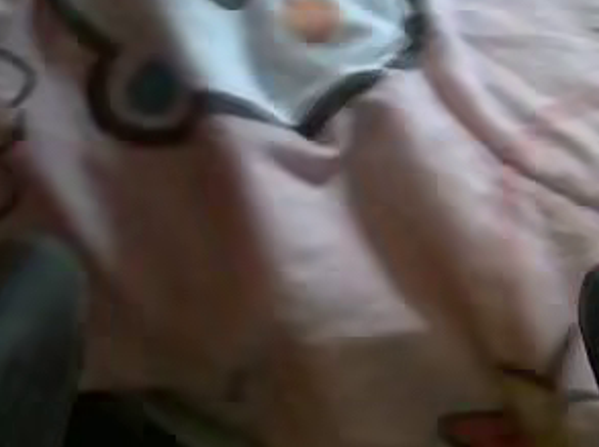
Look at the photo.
Operator: In terms of distance from the camera, does the surface at <58, 5> exceed the surface at <283, 172>?
Robot: Yes
Operator: Depth estimate for the surface at <420, 392>, please. (Unit: inches) A rough figure will do.
Robot: 12 in from the camera.
Operator: how far away is the surface at <538, 80> from the camera in this shot
(Unit: inches) A rough figure will do.
Robot: I'd say 13 in.
